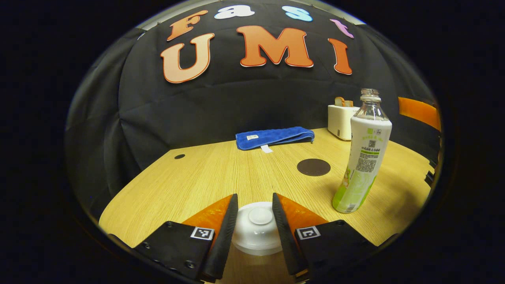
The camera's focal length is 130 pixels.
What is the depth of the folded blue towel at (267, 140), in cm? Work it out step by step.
True span ≈ 34.4 cm
Endpoints: (236, 144), (314, 136)
Span in the image = √((314 − 236)² + (144 − 136)²) = 78 px
Distance from the camera = focal length × true span / span in the image = 130 × 34.4 / 78 = 57.3 cm
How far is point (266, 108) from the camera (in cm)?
57.7
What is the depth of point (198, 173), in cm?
37.2
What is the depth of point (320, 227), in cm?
6.0
